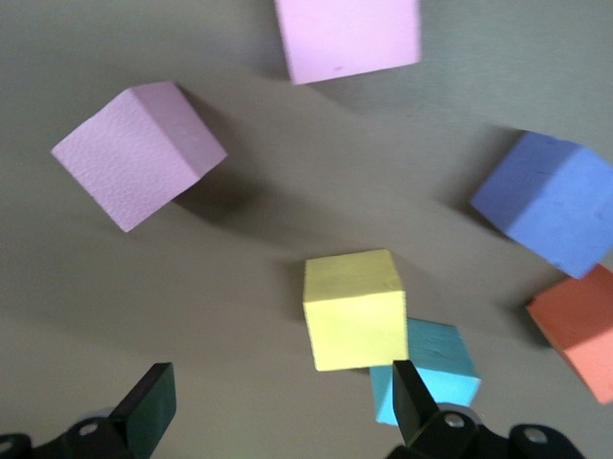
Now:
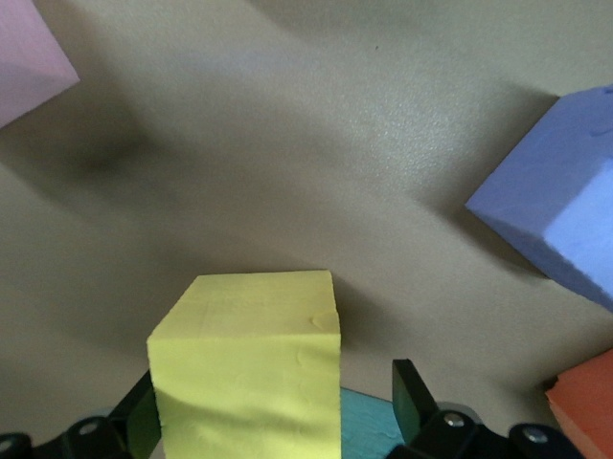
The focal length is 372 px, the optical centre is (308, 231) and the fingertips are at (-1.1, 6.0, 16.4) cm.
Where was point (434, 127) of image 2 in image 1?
[444, 156]
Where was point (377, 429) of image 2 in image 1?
[424, 337]
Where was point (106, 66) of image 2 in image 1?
[243, 145]
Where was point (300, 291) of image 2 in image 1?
[373, 265]
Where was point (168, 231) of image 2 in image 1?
[284, 236]
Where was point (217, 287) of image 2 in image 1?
[324, 267]
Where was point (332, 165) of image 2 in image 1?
[382, 187]
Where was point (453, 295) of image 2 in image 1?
[464, 255]
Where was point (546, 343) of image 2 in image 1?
[526, 278]
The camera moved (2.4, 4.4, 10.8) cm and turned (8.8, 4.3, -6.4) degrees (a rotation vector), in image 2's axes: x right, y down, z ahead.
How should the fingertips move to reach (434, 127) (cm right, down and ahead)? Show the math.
Same point in image 1: (444, 156)
Lens distortion: small
Corrected for the turn = (444, 156) rotated by (-8.8, -4.3, 6.4) degrees = (415, 229)
Shift in y = 229 − 127 = 102 px
Pixels from centre = 229 − 231 = -2 px
Depth = (focal length × move down − pixels from centre × move ahead) ÷ shift = (372 × 4.4 − (-2) × 10.8) ÷ 102 = (1636.8 − (-21.6)) ÷ 102 = 1658.4 ÷ 102 = 16.3 cm
Right of the camera = (x − centre x) × depth ÷ focal length = (434 − 308) × 16.3 ÷ 372 = 5.5 cm
Down from the camera = (y − centre y) × depth ÷ focal length = (127 − 231) × 16.3 ÷ 372 = -4.6 cm
Offset = (right, down, depth) − fingertips = (5.5, -4.6, 16.3) − (-1.1, 6.0, 16.4) = (6.6, -10.6, -0.1) cm
Would closing now pinch that exact spot? no
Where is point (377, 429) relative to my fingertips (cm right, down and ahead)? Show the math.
Same point in image 1: (424, 337)
Lens distortion: small
Corrected for the turn = (424, 337) rotated by (-8.8, -4.3, 6.4) degrees = (384, 411)
Shift in y = 411 − 429 = -18 px
Pixels from centre = 411 − 231 = 180 px
Depth = (focal length × move down − pixels from centre × move ahead) ÷ shift = (372 × 4.4 − 180 × 10.8) ÷ (-18) = (1636.8 − 1944) ÷ (-18) = -307.2 ÷ (-18) = 17.1 cm
Right of the camera = (x − centre x) × depth ÷ focal length = (377 − 308) × 17.1 ÷ 372 = 3.2 cm
Down from the camera = (y − centre y) × depth ÷ focal length = (429 − 231) × 17.1 ÷ 372 = 9.1 cm
Offset = (right, down, depth) − fingertips = (3.2, 9.1, 17.1) − (-1.1, 6.0, 16.4) = (4.3, 3.1, 0.7) cm
Would closing now pinch that exact spot? no
